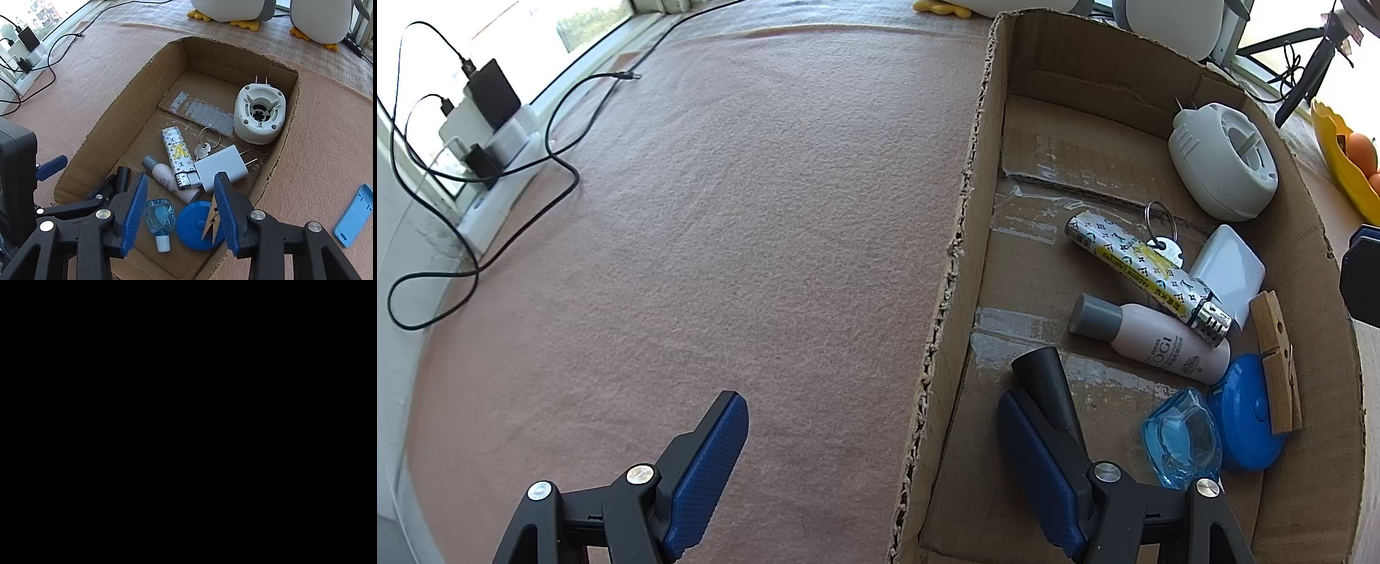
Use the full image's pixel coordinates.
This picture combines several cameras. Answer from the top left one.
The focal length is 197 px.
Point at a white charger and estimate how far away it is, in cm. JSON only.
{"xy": [224, 166], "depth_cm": 18.7}
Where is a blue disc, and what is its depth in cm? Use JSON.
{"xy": [195, 226], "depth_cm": 16.8}
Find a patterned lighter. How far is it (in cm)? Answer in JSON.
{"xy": [178, 157], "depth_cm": 20.4}
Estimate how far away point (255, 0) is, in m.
0.278
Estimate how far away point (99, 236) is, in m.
0.064
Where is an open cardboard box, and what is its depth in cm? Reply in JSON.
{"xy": [103, 125], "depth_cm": 20.5}
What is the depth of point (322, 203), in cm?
16.8
